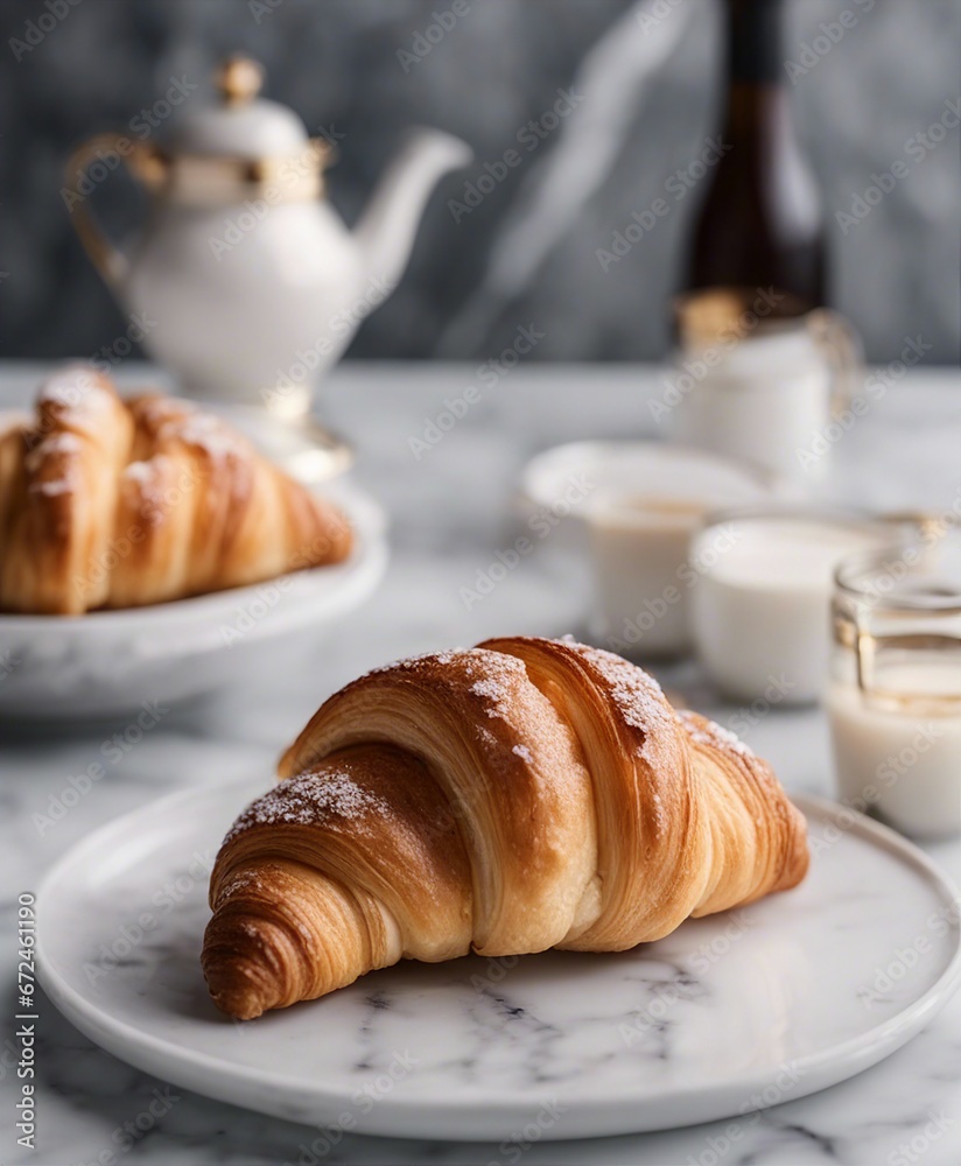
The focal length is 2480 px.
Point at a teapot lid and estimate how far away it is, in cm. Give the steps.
Pixel: (236, 147)
Opposite edges: (131, 159), (324, 140)
Apparent size = √((324 - 131)² + (159 - 140)²) = 194 px
Real size ≈ 9.3 cm
Distance = focal length × real size / apparent size = 2480 × 9.3 / 194 = 118.9 cm
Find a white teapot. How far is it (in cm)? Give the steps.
Pixel: (253, 243)
Opposite edges: (85, 246), (411, 239)
Apparent size = √((411 - 85)² + (246 - 239)²) = 326 px
Real size ≈ 15.7 cm
Distance = focal length × real size / apparent size = 2480 × 15.7 / 326 = 119.4 cm
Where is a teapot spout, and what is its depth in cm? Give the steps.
Pixel: (405, 201)
Opposite edges: (367, 275), (442, 131)
Apparent size = √((442 - 367)² + (275 - 131)²) = 162 px
Real size ≈ 8.1 cm
Distance = focal length × real size / apparent size = 2480 × 8.1 / 162 = 124.0 cm
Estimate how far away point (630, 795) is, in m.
0.720
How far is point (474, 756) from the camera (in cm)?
72.2
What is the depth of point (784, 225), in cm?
125.9
